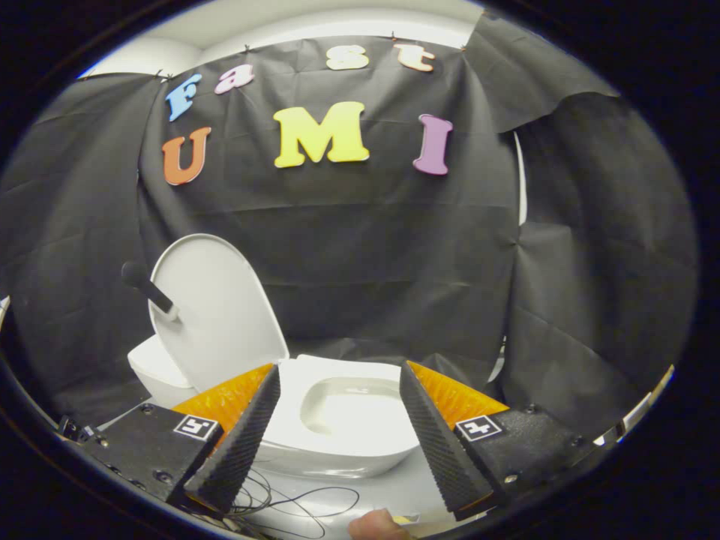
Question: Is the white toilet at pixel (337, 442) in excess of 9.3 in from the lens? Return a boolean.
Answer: True

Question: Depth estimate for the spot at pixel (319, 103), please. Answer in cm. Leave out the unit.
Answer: 79

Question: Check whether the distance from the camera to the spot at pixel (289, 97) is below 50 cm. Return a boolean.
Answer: False

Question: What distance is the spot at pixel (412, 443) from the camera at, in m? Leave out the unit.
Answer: 0.35

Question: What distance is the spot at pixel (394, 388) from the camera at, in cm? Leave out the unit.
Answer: 56

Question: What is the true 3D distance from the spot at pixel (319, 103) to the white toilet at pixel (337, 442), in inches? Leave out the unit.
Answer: 51

